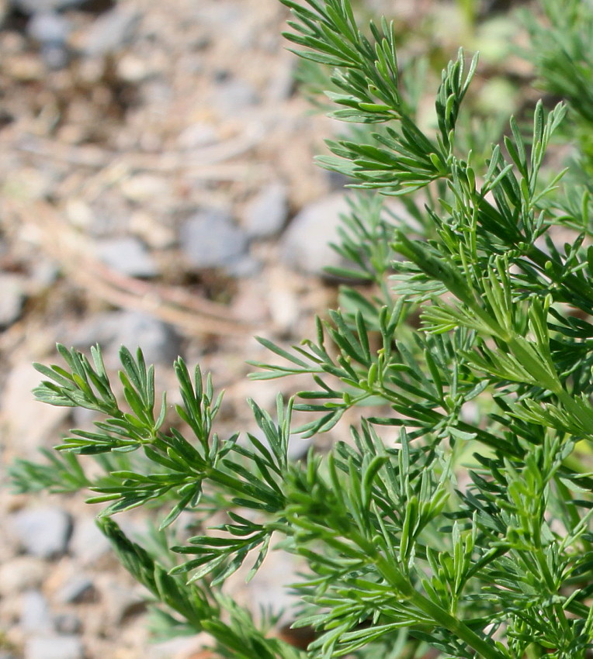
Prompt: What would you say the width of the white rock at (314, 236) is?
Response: About 2.4 centimetres

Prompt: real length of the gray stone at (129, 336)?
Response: About 2.8 centimetres

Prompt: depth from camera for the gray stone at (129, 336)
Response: About 33.3 centimetres

